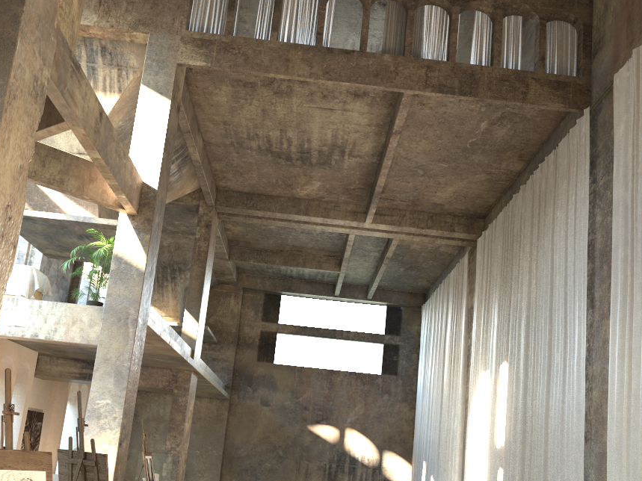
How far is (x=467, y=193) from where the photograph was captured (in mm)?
18640

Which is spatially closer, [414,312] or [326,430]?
[326,430]

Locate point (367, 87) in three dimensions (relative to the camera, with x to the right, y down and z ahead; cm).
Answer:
(89, -291, 1316)

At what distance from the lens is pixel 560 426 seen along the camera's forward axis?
1163 cm

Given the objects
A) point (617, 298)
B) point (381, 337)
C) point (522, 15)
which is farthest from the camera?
point (381, 337)

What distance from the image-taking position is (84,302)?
21978 mm

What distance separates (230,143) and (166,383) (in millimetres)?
6829

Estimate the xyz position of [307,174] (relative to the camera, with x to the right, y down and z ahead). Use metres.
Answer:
(-0.37, -1.78, 18.52)

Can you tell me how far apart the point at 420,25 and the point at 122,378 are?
357 inches

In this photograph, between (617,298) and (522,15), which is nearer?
(617,298)

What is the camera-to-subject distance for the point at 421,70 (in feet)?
43.5

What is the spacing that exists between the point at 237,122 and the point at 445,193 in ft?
20.5

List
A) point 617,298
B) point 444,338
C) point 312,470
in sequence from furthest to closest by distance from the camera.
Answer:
point 312,470
point 444,338
point 617,298

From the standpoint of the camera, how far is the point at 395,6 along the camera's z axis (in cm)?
1409

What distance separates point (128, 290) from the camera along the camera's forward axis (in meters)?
11.6

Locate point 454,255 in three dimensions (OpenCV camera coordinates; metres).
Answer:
(4.81, 0.56, 23.71)

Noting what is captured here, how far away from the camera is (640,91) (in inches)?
425

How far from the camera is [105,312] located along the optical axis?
1147cm

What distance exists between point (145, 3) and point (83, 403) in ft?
45.6

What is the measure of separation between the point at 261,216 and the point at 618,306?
12.1 metres

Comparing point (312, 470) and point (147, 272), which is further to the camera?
point (312, 470)

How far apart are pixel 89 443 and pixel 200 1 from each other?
8800mm

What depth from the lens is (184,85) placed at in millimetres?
14631
